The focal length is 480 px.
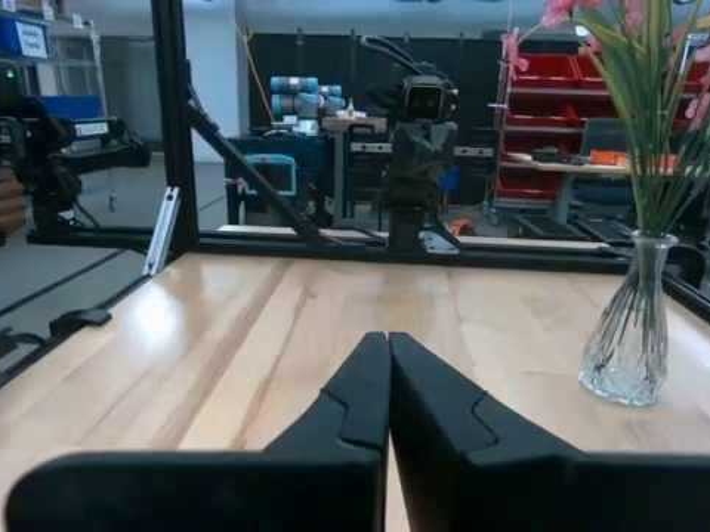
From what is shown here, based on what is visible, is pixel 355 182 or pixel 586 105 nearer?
pixel 355 182

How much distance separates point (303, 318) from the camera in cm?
55.6

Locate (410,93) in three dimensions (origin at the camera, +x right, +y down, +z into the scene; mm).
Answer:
(66, -207, 577)

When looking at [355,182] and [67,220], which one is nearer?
[67,220]

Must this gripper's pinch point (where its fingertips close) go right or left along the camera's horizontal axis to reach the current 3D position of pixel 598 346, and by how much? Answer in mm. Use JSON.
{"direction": "right", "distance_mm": 209}

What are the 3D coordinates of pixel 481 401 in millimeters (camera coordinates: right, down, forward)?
(19, 20, 72)

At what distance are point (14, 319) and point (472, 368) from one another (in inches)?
102.77

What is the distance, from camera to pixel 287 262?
2.446ft

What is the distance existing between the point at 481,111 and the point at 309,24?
6.220 ft

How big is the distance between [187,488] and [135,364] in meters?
0.465

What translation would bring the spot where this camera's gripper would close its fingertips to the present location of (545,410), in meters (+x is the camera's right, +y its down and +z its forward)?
(0.153, 0.103, 0.296)

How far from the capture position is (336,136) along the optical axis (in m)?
2.719

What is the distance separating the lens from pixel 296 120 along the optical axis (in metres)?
2.710

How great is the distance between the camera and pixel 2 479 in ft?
1.004

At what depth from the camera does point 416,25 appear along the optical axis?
15.022 ft

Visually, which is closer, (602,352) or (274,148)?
(602,352)

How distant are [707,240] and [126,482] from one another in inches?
188.61

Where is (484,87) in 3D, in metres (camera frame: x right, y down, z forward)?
(1.184, -1.636, 4.405)

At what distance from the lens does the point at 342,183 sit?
2.855 m

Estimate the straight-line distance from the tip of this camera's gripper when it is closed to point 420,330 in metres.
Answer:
0.437

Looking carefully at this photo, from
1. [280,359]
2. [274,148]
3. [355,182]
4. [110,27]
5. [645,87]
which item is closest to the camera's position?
[645,87]

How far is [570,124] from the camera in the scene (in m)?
4.150

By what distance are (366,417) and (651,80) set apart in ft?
1.274

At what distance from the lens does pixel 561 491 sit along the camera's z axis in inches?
1.48

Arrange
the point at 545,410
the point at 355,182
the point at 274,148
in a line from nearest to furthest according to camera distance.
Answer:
1. the point at 545,410
2. the point at 274,148
3. the point at 355,182

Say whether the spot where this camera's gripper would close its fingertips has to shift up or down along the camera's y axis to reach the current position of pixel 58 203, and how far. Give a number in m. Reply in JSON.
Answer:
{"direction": "up", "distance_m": 0.123}

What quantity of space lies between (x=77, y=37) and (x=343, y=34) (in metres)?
2.291
